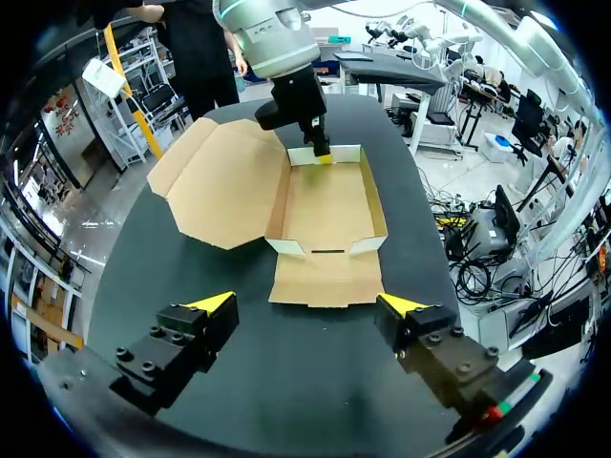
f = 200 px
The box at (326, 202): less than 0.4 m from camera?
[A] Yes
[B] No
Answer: A
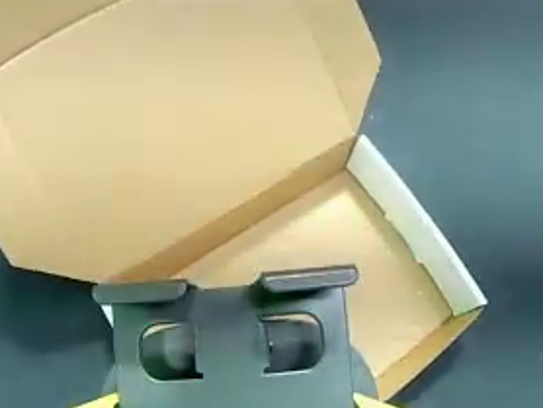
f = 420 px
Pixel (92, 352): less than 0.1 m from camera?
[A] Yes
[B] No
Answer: B
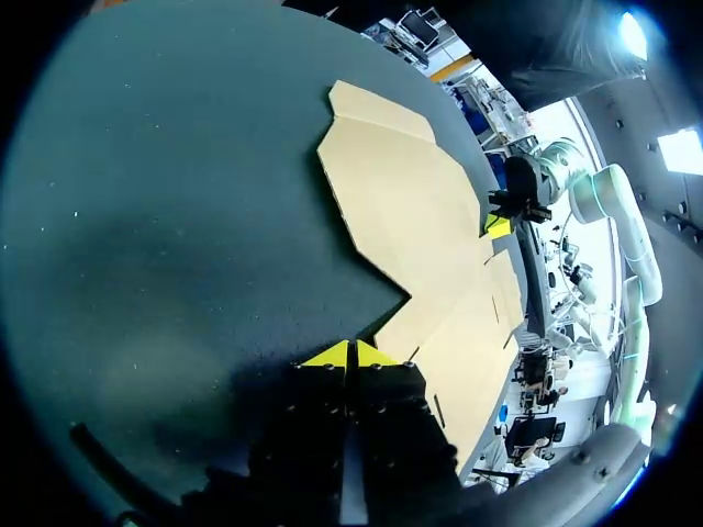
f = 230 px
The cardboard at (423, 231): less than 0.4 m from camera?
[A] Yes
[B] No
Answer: A
